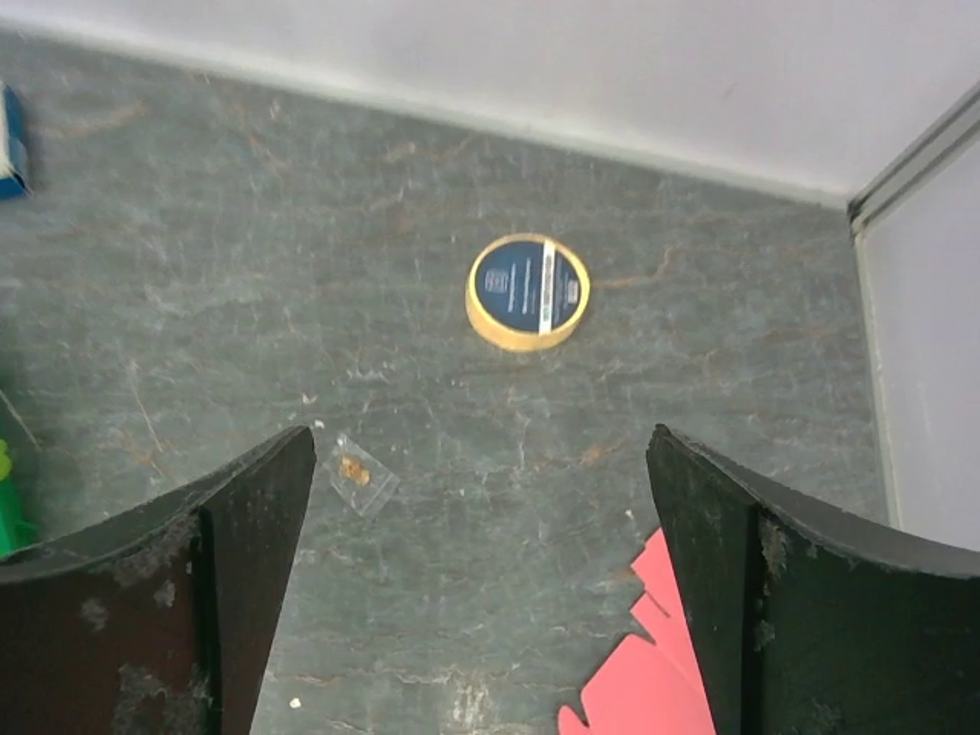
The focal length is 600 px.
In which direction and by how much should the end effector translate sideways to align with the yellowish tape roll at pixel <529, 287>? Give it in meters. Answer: Right: 0.043 meters.
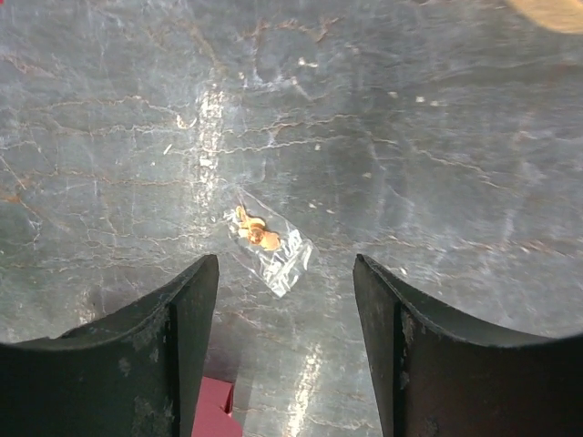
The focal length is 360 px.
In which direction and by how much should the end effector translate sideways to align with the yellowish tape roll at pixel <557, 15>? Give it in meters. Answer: Right: 0.118 meters.
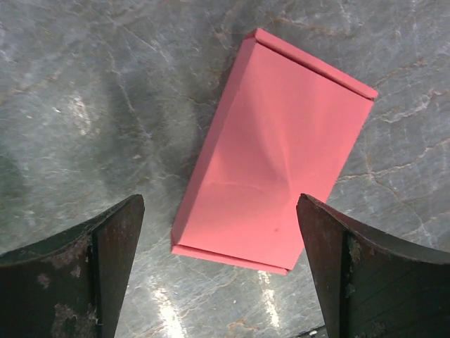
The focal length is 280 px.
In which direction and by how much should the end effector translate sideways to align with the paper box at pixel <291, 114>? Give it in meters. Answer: Right: 0.039 meters.
